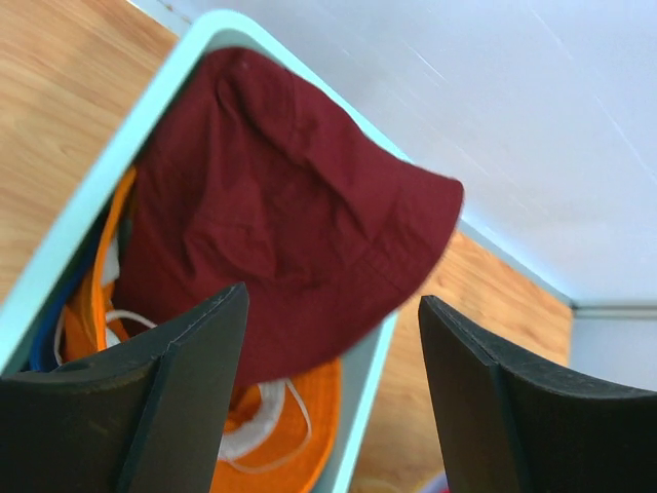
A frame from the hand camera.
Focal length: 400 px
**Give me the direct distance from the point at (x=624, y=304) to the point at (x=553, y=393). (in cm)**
88.1 cm

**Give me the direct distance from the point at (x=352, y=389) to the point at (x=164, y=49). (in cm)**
34.4 cm

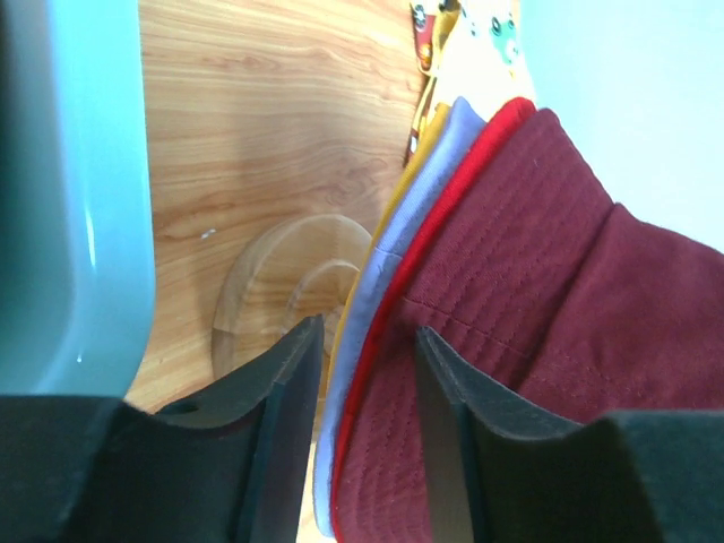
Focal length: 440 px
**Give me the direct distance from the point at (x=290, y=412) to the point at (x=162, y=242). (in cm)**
15.9 cm

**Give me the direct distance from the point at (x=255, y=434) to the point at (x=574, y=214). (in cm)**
14.1 cm

